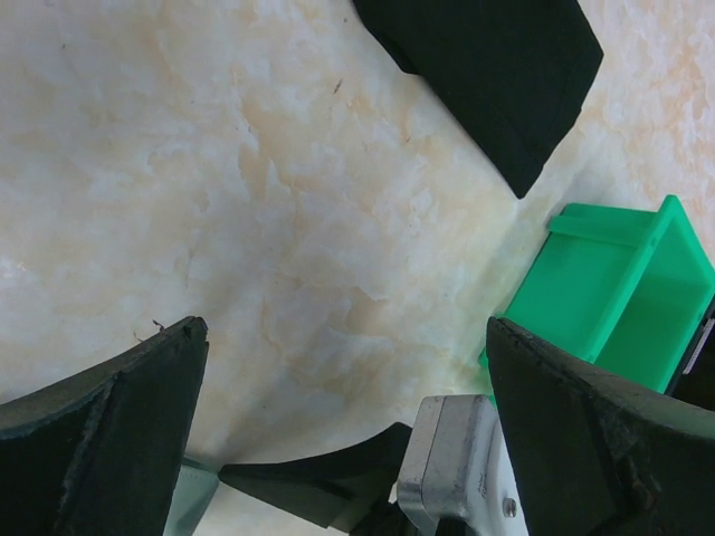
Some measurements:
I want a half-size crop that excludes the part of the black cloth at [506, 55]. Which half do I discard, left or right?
right
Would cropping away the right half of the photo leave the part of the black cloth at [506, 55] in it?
no
